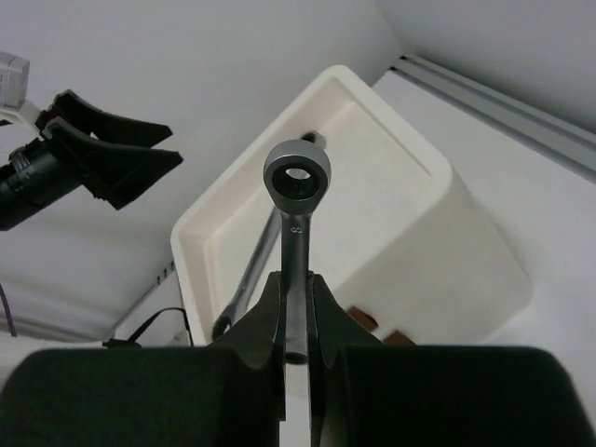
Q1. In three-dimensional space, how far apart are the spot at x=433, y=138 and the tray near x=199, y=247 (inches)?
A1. ~16.5 inches

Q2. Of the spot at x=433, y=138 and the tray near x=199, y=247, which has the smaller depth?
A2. The closer one is the tray near x=199, y=247.

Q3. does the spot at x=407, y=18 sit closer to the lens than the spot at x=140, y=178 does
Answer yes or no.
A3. No.

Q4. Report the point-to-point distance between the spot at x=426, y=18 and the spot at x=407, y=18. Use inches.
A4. I get 3.0 inches.

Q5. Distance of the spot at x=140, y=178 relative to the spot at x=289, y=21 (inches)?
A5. Roughly 21.4 inches in a straight line.

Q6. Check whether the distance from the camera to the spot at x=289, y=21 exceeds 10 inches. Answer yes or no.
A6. Yes.

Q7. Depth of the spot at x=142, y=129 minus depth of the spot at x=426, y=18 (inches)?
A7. Depth difference is -6.5 inches.

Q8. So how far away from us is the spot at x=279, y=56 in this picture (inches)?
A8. 31.2 inches, roughly.

